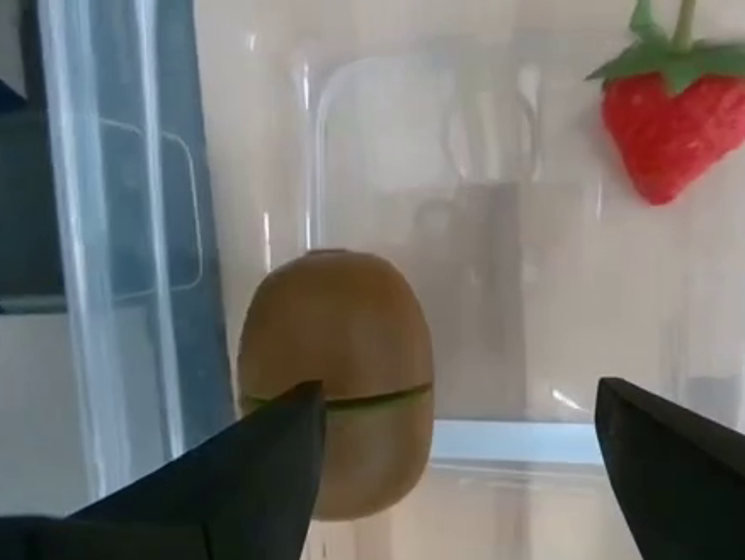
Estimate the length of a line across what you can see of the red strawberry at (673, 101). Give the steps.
True size ≈ 3.5 cm
Edges: (610, 60), (740, 146)
Size in the image = √((740 − 610)² + (146 − 60)²) = 156 px
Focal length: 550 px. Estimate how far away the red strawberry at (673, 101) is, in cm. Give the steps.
Distance = focal length × true size / size in the image = 550 × 3.5 / 156 = 12.3 cm
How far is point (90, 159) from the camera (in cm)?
10.3
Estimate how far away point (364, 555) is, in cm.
17.8
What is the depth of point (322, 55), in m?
0.16
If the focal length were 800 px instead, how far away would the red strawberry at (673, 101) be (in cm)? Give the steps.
Distance = focal length × true size / size in the image = 800 × 3.5 / 156 = 17.9 cm
